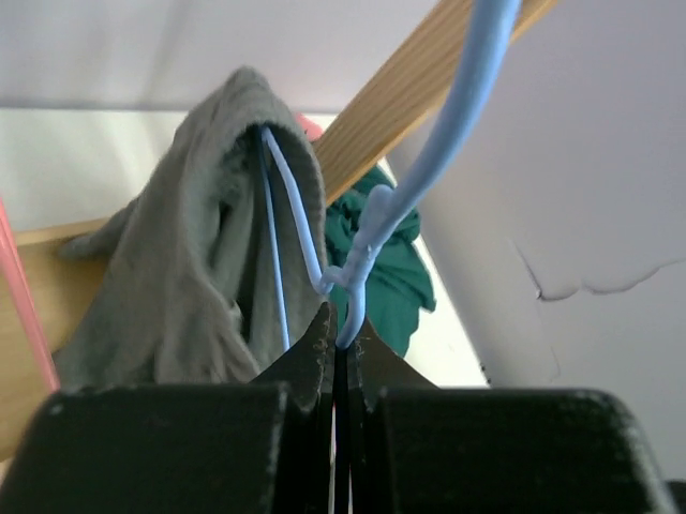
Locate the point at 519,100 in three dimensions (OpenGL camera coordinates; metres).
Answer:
(0.341, 0.313, -0.810)

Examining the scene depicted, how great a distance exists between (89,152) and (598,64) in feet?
2.713

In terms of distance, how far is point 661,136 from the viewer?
0.664 m

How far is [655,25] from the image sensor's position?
64.3 cm

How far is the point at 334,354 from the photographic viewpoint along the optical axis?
0.094m

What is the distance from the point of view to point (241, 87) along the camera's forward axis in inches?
8.06

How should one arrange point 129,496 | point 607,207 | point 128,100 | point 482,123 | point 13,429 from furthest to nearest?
1. point 482,123
2. point 607,207
3. point 128,100
4. point 13,429
5. point 129,496

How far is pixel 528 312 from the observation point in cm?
88.0

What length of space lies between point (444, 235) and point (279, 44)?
0.556 metres

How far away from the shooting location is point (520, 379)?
3.034 ft

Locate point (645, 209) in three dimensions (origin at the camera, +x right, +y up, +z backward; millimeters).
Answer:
(513, 85, -699)

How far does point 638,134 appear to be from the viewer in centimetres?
68.6

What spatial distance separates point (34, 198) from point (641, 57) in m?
0.918

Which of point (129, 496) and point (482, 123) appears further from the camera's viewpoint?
point (482, 123)

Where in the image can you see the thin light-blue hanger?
(450, 118)

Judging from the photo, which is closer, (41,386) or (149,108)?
(41,386)

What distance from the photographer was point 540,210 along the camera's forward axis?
823mm

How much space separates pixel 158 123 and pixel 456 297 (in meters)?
0.728
